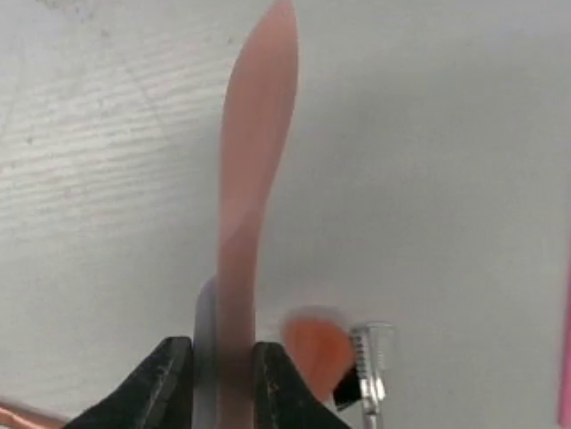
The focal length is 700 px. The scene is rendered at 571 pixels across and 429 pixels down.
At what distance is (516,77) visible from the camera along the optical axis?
23.1 centimetres

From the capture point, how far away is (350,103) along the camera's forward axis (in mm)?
225

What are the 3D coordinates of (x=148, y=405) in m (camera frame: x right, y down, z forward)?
(-0.021, 0.028, 0.101)

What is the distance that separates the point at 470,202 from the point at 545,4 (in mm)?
66

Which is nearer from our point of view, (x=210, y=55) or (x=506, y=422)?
(x=210, y=55)

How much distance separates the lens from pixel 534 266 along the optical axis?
0.237 metres

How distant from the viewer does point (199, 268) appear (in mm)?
224

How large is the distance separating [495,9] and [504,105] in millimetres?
30

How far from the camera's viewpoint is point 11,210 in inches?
8.48

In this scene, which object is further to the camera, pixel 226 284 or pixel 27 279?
pixel 27 279

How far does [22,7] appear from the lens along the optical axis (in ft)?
0.694

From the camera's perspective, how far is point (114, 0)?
0.215 metres

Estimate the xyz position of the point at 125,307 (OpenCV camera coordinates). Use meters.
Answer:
(-0.052, 0.030, 0.222)

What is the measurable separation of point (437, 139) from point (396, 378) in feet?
0.265

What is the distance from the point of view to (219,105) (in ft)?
0.723

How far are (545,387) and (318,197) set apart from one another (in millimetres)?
104

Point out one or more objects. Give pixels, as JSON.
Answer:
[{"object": "peach spatula", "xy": [254, 178]}]

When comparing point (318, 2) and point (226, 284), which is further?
point (318, 2)
